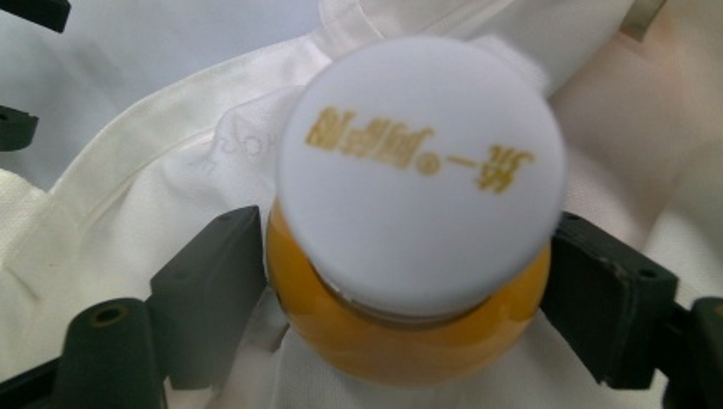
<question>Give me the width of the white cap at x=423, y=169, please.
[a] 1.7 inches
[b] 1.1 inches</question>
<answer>b</answer>
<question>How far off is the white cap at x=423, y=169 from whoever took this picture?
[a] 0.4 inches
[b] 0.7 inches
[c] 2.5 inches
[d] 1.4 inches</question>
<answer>d</answer>
